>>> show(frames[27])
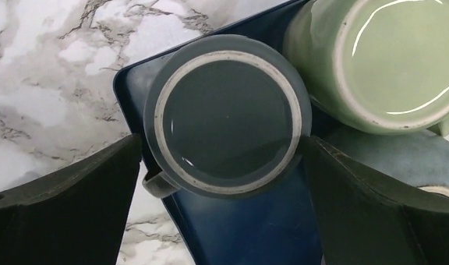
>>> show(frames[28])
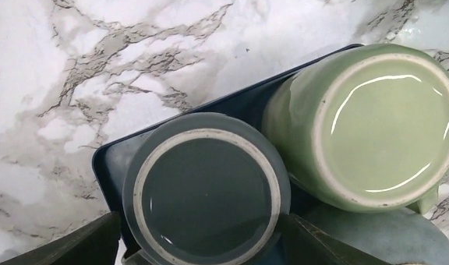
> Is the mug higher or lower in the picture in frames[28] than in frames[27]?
Lower
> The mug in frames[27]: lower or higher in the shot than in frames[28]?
Higher
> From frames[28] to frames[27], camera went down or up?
Down
